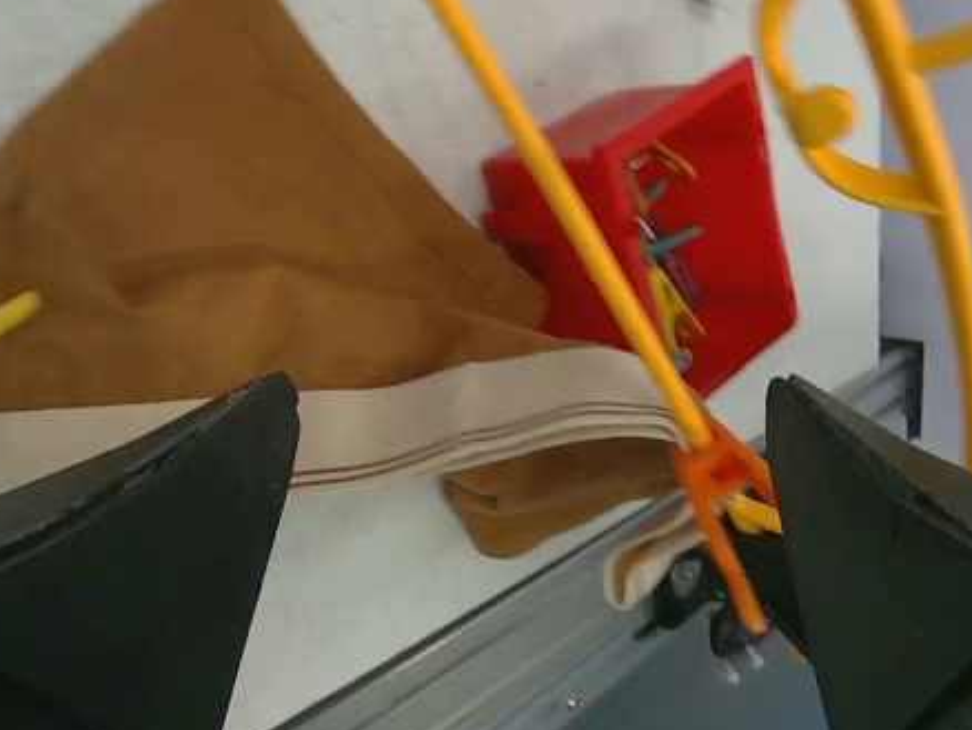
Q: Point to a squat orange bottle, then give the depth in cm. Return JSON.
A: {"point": null, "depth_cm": null}
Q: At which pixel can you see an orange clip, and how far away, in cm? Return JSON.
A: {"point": [722, 469], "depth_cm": 24.6}
